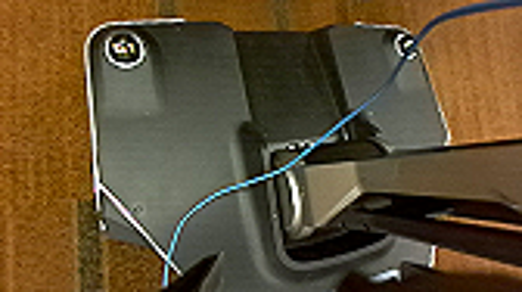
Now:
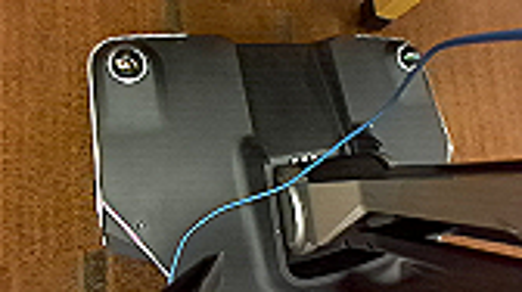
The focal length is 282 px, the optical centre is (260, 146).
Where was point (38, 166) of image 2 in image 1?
[31, 114]
